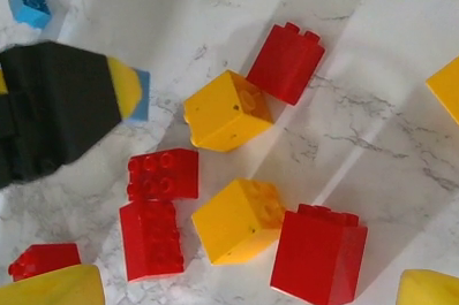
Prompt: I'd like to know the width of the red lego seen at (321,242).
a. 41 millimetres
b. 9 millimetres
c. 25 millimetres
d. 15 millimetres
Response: a

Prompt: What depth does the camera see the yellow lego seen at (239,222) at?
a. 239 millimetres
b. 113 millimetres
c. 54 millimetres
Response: a

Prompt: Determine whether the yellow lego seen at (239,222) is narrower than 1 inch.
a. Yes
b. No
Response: b

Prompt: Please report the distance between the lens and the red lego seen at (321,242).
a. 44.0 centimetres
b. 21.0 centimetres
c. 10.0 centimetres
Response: b

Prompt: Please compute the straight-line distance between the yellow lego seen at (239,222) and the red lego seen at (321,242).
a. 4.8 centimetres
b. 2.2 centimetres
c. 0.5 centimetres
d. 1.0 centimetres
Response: a

